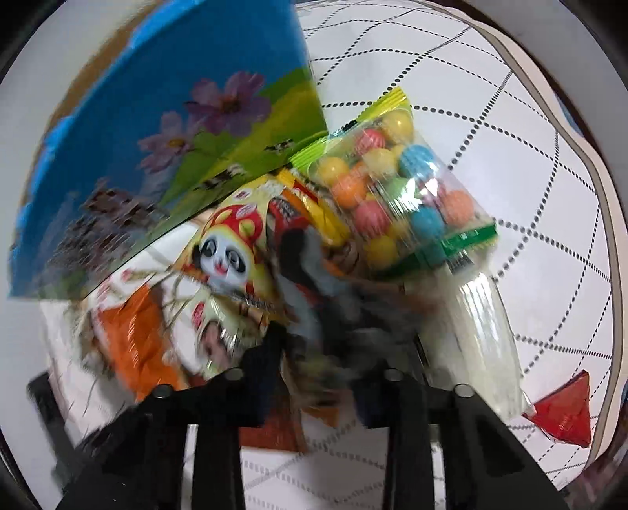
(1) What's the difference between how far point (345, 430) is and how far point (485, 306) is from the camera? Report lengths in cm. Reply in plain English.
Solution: Depth-wise, point (345, 430) exceeds point (485, 306) by 2.8 cm.
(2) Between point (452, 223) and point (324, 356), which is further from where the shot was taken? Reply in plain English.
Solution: Looking at point (324, 356) and point (452, 223), the one further back is point (452, 223).
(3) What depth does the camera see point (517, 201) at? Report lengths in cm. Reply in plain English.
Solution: Point (517, 201) lies at roughly 10.0 cm from the camera.
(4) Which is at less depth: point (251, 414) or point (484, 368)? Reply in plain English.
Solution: Between point (251, 414) and point (484, 368), the one closer to the camera is point (251, 414).
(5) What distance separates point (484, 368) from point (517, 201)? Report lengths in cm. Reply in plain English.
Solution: The distance of point (484, 368) from point (517, 201) is about 10.1 cm.
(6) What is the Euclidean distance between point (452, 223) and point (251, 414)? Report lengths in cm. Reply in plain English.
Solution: The distance of point (452, 223) from point (251, 414) is about 12.7 cm.
